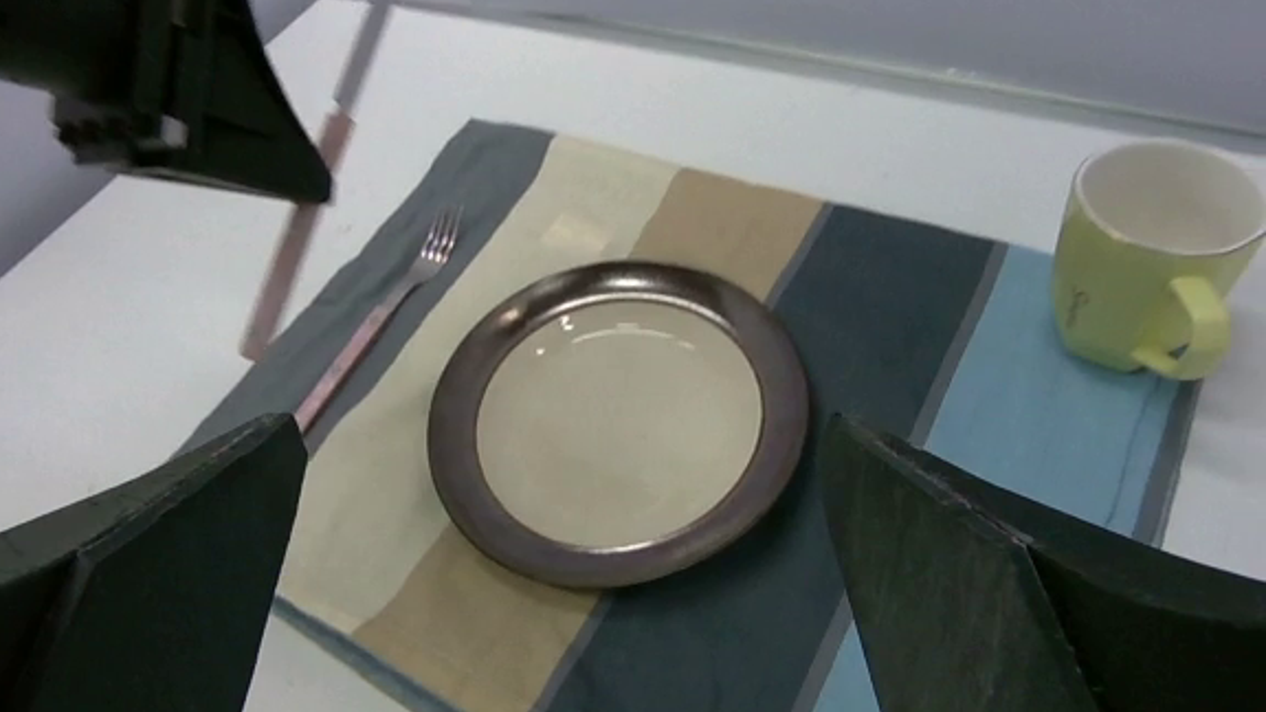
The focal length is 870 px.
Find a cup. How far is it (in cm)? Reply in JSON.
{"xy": [1165, 218], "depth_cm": 43.6}
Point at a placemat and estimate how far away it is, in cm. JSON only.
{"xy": [686, 706], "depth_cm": 41.4}
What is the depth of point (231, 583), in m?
0.119
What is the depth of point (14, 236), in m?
0.806
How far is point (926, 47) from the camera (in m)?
0.677
